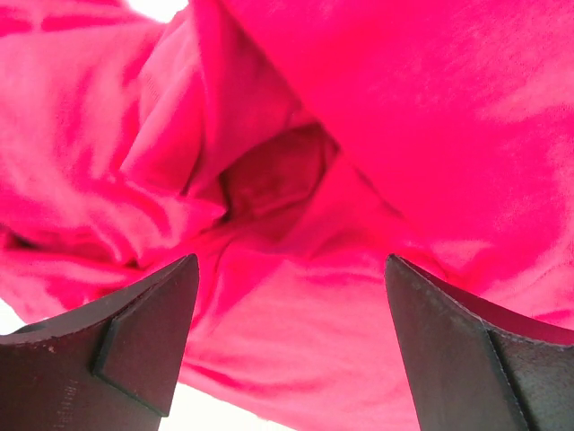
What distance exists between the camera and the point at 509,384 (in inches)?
2.50

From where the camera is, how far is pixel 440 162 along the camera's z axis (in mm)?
138

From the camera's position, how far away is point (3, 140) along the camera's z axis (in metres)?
0.177

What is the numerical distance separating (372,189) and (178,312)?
97mm

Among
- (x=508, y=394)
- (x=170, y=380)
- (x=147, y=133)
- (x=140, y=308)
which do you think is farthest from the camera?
(x=147, y=133)

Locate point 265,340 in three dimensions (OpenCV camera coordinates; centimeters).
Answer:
(-1.6, 6.7, 19.8)

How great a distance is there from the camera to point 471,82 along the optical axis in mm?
122

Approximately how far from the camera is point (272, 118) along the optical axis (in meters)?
0.146

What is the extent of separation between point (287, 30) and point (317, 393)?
20.5cm

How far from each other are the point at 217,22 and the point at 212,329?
149 mm

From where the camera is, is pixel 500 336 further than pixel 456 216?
No

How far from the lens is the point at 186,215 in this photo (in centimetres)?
16.1

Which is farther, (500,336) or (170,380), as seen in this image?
(170,380)

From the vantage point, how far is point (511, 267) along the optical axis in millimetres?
143

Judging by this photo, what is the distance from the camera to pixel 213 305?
180mm

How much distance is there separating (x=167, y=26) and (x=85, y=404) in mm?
132

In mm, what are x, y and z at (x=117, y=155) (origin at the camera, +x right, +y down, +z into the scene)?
(-80, -30, 159)

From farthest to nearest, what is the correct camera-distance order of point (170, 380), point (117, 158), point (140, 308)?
point (117, 158), point (170, 380), point (140, 308)

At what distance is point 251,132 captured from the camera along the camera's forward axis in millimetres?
145

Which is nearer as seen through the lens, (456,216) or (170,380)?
(170,380)

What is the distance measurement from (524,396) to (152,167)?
13.7 cm

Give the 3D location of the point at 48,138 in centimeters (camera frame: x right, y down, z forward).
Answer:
(-11.6, -3.9, 16.5)

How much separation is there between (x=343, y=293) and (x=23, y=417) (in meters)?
0.136
